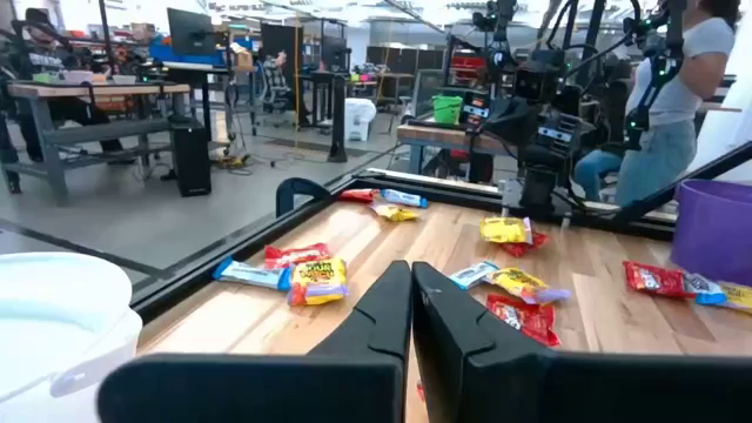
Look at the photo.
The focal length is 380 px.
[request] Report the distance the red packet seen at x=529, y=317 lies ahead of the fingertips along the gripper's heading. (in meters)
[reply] 0.242 m forward.
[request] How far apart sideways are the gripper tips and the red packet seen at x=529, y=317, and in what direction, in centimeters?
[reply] That's 14.8 cm right.
